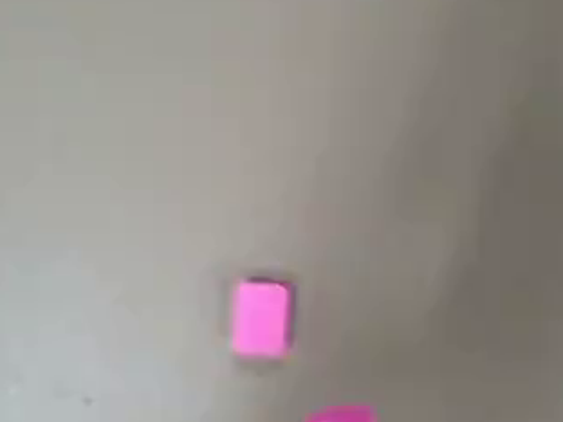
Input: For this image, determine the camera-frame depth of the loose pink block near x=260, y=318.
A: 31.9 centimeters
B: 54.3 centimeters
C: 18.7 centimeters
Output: A
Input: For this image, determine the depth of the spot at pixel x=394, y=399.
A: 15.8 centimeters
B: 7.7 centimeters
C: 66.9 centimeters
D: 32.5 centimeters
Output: D
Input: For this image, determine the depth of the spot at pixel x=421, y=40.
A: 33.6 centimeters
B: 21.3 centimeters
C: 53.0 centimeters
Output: A
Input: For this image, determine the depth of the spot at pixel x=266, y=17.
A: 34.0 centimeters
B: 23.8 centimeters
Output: A
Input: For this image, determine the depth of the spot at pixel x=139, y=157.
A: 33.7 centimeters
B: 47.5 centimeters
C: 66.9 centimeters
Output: A
